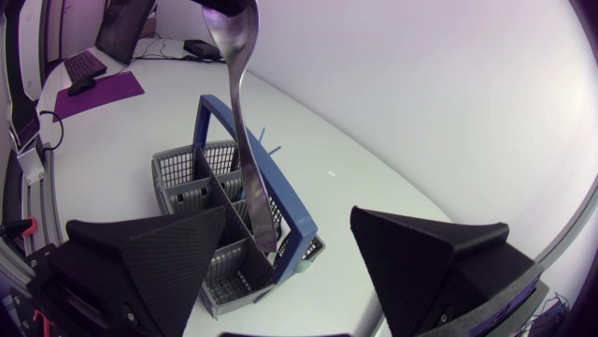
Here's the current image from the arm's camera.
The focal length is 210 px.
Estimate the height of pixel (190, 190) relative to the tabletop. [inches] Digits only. 3.8
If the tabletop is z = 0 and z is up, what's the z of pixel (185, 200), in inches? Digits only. 3.3
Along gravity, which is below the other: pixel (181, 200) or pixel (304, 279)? pixel (304, 279)
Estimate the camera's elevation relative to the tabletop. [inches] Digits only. 12.8
